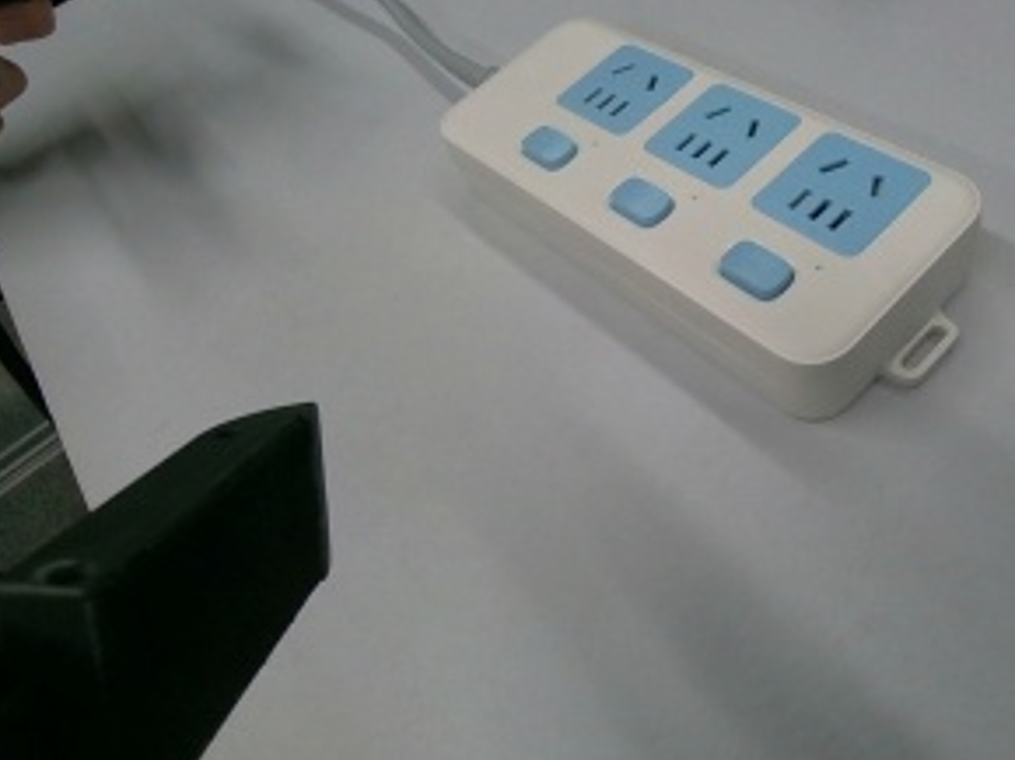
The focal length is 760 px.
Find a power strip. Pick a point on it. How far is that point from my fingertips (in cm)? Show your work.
Where the fingertips would meet: at (668, 415), depth ≈ 11.2 cm
Power strip: at (782, 232), depth ≈ 19.6 cm
Ahead = object depth - fingertip depth = 19.6 - 11.2 = 8.4 cm
Right of the fingertips ≈ 3.6 cm
Down from the fingertips ≈ -4.2 cm
Straight-line distance = √(ahead² + right² + down²) = √(8.4² + 3.6² + (-4.2)²) = 10.1 cm
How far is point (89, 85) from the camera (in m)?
0.415
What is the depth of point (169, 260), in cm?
30.7
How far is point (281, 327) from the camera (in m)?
0.268
